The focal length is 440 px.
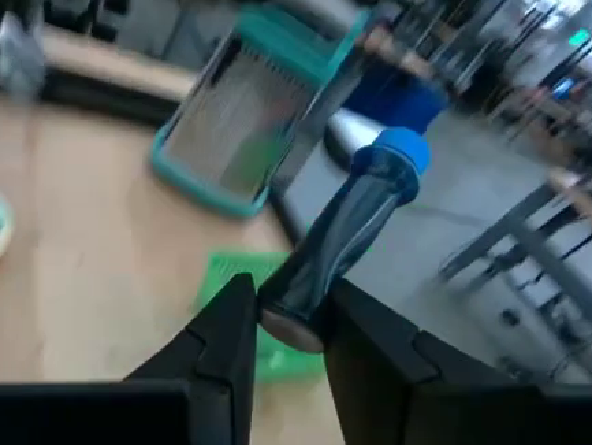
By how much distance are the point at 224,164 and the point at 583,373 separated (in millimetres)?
2703

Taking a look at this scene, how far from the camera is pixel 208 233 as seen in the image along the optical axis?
480 mm

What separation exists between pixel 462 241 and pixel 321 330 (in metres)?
3.36

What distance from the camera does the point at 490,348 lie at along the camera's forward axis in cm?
244.5

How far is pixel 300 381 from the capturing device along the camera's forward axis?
41.8cm

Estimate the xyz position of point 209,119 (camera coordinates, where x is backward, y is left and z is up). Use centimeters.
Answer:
(-47.2, 9.5, 11.2)

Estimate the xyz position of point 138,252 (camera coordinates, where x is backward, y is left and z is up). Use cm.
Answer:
(-40.2, 14.8, -2.8)

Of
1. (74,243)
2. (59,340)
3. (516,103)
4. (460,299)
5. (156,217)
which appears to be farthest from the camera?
(516,103)

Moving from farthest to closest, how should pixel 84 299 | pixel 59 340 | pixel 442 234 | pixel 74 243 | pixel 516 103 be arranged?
pixel 516 103
pixel 442 234
pixel 74 243
pixel 84 299
pixel 59 340

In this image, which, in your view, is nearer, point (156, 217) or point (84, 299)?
point (84, 299)

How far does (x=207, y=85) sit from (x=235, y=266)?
19.4cm

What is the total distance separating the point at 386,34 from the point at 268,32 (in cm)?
258.4

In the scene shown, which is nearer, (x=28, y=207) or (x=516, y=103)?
(x=28, y=207)

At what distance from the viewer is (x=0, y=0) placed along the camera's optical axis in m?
0.38

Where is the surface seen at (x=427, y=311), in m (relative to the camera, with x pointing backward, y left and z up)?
(-2.327, -0.651, -0.447)

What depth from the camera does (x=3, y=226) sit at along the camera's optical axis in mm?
304

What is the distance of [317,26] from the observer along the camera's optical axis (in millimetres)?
427

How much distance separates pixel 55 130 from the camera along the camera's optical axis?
0.44 meters

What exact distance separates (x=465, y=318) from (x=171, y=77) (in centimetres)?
229.4

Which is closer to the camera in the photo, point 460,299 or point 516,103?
point 460,299

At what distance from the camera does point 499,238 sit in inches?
102.13

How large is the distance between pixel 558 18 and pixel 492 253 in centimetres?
332.6

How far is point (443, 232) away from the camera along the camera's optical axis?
317.8cm
